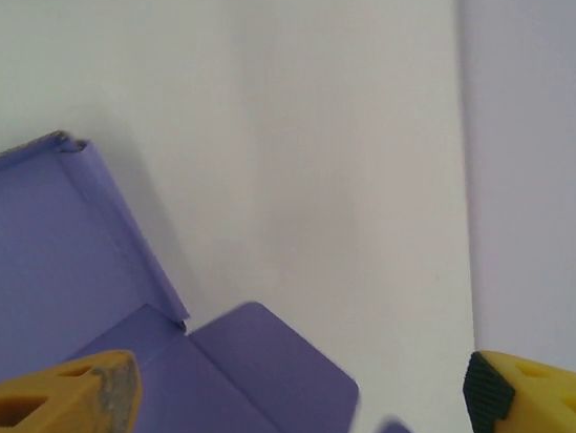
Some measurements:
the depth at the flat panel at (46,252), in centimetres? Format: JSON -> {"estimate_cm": 20.5}
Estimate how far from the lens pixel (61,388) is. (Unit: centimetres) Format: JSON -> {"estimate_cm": 7.4}
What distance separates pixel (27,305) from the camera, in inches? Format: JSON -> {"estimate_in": 8.0}
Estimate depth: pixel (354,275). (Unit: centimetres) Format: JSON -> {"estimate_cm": 35.8}
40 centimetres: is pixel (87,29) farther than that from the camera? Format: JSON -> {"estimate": false}
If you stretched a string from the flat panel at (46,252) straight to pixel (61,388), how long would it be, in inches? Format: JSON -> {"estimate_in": 6.0}
